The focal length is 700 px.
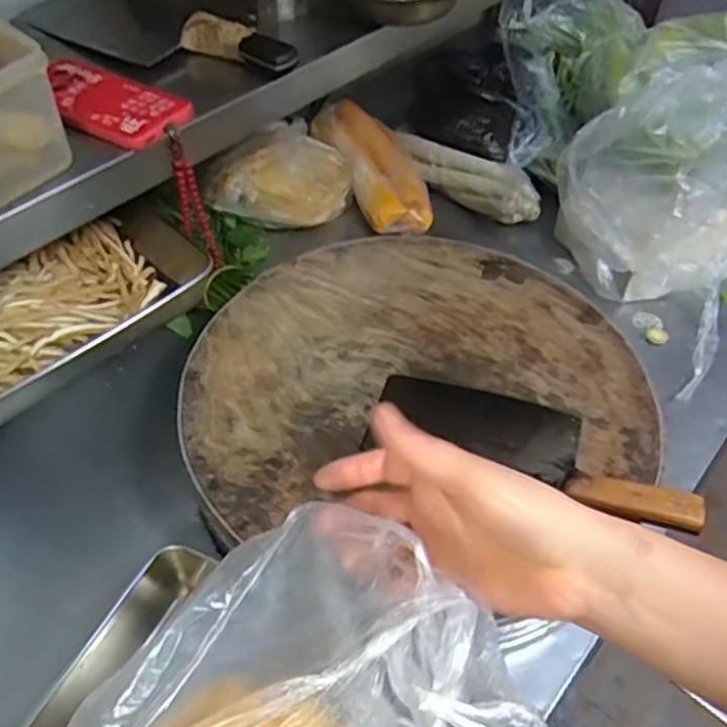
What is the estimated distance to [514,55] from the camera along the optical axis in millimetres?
1078

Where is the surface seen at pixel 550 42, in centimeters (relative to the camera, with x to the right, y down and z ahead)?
(28.0, -48.1, 104.9)

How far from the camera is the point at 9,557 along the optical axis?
65.6 cm

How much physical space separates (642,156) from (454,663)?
2.282 feet

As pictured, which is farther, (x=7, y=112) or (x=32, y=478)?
(x=32, y=478)

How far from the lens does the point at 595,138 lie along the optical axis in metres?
0.820

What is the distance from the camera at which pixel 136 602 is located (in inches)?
25.05

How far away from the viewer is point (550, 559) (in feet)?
1.106

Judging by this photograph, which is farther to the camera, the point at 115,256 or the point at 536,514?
the point at 115,256

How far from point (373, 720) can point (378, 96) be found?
0.976 m

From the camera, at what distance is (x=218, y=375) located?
0.693m

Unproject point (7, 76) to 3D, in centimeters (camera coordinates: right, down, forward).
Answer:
(-24.6, -19.8, 48.2)

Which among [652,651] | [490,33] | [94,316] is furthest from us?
[490,33]

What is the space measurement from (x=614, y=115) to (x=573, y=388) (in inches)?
13.07

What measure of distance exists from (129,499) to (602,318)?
0.525 m

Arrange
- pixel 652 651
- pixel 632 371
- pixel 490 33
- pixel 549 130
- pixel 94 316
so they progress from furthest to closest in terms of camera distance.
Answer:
pixel 490 33
pixel 549 130
pixel 632 371
pixel 94 316
pixel 652 651

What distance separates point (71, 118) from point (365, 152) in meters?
0.493

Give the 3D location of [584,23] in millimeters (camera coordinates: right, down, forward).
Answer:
(330, -510, 1049)

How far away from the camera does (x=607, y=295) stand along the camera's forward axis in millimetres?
891

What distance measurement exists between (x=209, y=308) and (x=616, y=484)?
1.612ft

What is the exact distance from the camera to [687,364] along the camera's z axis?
84.4 cm

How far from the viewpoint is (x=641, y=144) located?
0.804 m
